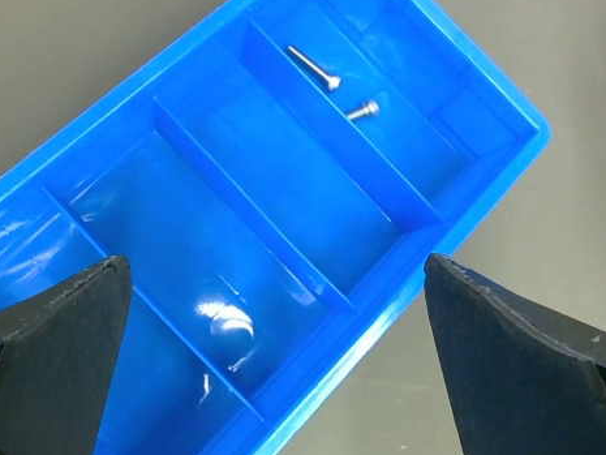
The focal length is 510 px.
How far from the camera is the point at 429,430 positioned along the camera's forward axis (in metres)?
0.374

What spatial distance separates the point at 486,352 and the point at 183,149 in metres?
0.266

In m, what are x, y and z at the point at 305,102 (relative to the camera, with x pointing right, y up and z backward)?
(0.001, 0.086, -0.348)

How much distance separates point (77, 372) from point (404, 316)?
30.0cm

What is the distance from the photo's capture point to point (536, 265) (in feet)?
1.356

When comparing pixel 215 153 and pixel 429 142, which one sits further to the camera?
pixel 429 142

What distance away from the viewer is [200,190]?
35.3 centimetres

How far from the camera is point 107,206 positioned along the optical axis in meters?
0.336

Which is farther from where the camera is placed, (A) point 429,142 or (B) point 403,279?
(A) point 429,142

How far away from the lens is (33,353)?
0.296 ft

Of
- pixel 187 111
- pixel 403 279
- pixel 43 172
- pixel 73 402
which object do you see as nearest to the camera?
pixel 73 402

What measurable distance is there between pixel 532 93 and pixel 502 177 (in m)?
0.159

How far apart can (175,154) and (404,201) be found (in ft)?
0.530

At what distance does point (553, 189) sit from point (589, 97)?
0.317 feet

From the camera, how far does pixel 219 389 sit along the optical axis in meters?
0.339

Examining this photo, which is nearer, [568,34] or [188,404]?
[188,404]

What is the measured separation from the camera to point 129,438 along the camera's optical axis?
0.322 metres

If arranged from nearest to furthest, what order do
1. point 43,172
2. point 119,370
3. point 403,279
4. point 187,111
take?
point 43,172 < point 403,279 < point 119,370 < point 187,111

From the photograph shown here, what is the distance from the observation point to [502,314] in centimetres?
10.0

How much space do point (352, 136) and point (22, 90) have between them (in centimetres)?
23.0

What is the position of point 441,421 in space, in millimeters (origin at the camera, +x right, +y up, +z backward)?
(98, -139, -377)

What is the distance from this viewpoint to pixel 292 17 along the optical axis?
0.382m

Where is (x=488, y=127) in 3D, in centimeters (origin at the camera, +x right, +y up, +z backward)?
(13.0, 7.1, -36.2)
